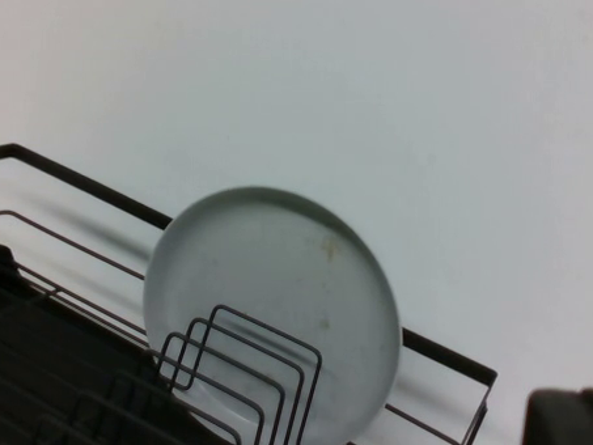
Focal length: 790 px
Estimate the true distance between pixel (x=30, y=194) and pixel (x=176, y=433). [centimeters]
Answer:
27.7
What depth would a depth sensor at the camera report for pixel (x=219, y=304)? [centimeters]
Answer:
56.6
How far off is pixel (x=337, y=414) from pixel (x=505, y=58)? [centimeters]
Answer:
26.5
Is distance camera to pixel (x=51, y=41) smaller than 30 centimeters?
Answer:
no
